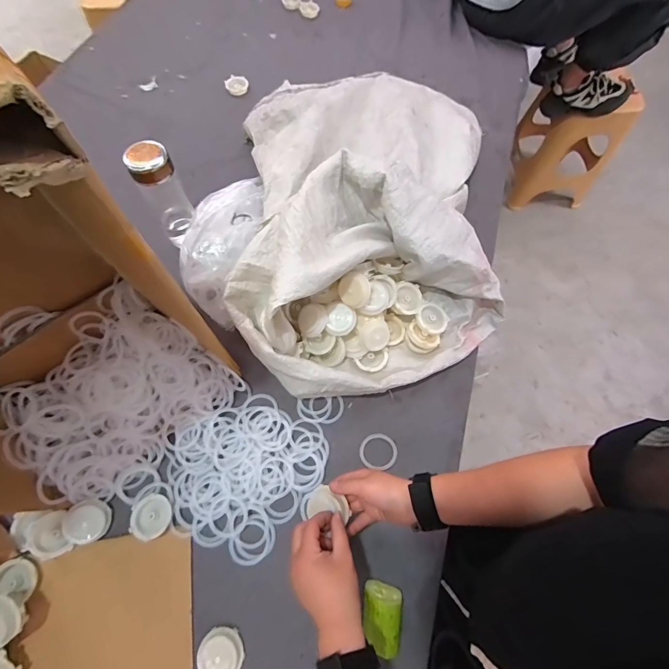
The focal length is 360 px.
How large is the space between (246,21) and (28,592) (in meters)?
1.413

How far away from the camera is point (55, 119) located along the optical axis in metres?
0.193

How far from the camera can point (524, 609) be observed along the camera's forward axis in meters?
0.279

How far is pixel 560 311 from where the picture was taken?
5.017 ft

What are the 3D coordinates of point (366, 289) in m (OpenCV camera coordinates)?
(0.051, -0.073, 0.571)

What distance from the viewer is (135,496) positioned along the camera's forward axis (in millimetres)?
546

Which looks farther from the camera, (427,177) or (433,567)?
(427,177)

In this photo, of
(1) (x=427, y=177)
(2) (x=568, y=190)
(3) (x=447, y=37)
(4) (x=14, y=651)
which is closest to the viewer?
(4) (x=14, y=651)

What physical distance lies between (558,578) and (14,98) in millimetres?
460

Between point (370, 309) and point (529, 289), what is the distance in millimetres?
1260

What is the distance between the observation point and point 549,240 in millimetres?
1673

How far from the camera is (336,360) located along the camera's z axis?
24.41 inches

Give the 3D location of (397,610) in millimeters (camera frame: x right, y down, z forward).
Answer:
(81, 357, 462)

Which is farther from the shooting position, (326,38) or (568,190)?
(568,190)

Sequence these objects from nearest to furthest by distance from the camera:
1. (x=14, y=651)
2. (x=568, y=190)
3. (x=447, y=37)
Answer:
(x=14, y=651) < (x=447, y=37) < (x=568, y=190)

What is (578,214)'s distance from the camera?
1.728m

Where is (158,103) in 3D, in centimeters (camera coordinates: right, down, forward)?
(-45.2, -59.5, 91.7)

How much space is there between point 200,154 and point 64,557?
0.790 metres

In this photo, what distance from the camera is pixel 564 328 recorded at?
1510mm

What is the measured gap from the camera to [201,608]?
491 mm

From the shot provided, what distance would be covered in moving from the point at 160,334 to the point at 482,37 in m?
1.239

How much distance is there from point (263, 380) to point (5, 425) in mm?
349

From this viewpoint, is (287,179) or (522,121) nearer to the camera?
(287,179)
